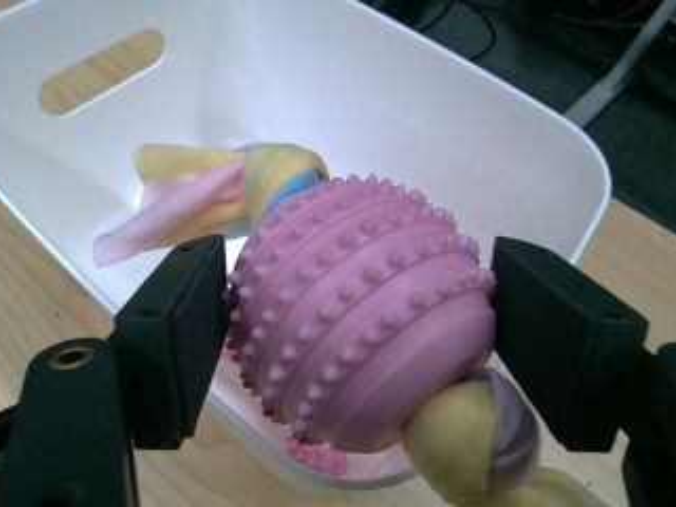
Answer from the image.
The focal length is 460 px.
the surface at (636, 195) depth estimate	120.5 cm
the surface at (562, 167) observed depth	20.6 cm
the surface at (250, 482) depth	24.7 cm
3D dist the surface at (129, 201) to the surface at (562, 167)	27.5 cm
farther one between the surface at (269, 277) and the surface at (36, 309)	the surface at (36, 309)
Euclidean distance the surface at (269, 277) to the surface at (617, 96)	161.6 cm
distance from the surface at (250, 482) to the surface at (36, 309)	17.3 cm
